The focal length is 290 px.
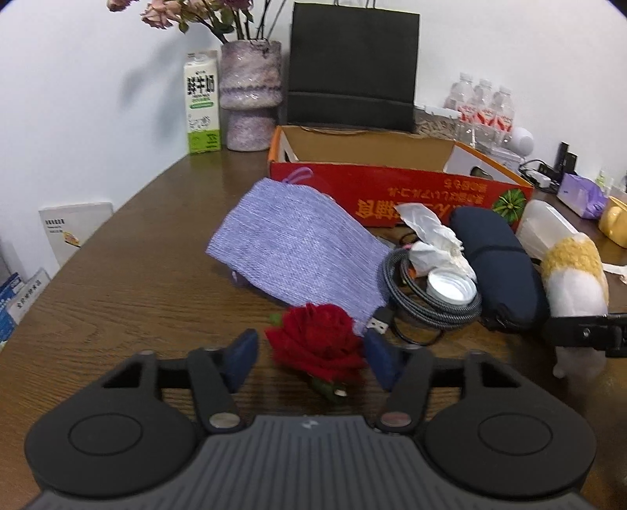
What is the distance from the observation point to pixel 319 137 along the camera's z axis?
0.463m

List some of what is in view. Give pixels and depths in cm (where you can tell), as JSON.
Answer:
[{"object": "white cap", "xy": [450, 284], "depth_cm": 21.3}, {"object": "wooden desk", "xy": [129, 282], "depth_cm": 22.8}, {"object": "purple woven pouch", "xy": [297, 251], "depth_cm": 21.7}, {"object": "red cardboard box", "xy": [392, 184], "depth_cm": 28.1}, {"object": "coiled braided cable", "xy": [423, 302]}, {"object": "dark blue case", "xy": [497, 263], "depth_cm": 20.9}]

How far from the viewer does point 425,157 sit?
48.6cm

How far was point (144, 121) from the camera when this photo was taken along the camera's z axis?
24.69 inches

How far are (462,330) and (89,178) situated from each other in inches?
40.30

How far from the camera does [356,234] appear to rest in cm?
24.0

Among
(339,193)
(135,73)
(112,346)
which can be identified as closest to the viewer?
(112,346)

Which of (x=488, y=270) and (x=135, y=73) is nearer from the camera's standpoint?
(x=488, y=270)

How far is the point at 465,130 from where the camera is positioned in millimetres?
538

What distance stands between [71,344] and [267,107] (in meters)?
0.541

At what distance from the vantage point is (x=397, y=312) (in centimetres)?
21.1

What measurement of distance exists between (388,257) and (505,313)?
104 mm

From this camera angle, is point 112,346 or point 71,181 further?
point 71,181

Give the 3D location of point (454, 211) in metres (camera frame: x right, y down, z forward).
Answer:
(0.144, -0.052, 0.265)

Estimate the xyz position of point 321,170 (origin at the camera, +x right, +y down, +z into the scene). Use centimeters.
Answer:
(1.0, -8.8, 26.9)

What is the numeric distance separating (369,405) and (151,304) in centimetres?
17.9

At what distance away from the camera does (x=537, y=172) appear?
582 millimetres

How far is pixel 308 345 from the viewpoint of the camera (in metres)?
0.147
